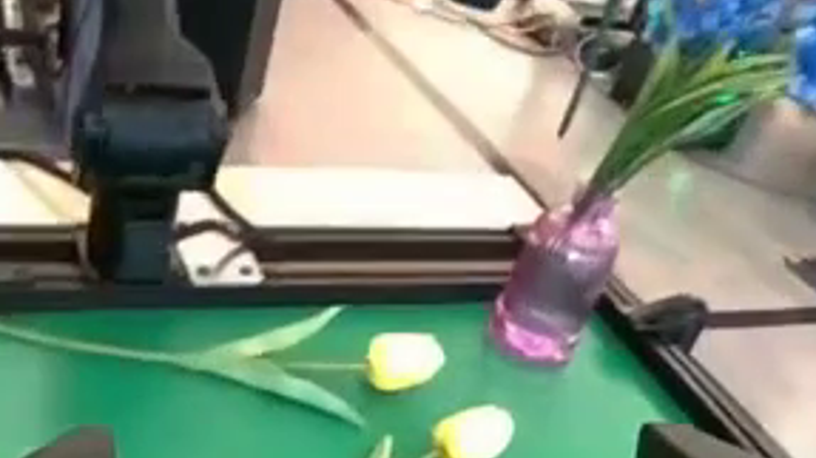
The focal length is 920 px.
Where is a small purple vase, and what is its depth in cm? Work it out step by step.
Position in the image: (561, 280)
Edge pixels: (518, 357), (598, 197)
Span in the image = √((598 - 518)² + (357 - 197)²) = 179 px
Real span ≈ 12.4 cm
Depth = focal length · real span / span in the image = 920 · 12.4 / 179 = 63.7 cm
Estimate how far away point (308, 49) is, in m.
3.46
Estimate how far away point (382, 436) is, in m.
0.56
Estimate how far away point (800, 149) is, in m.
3.48
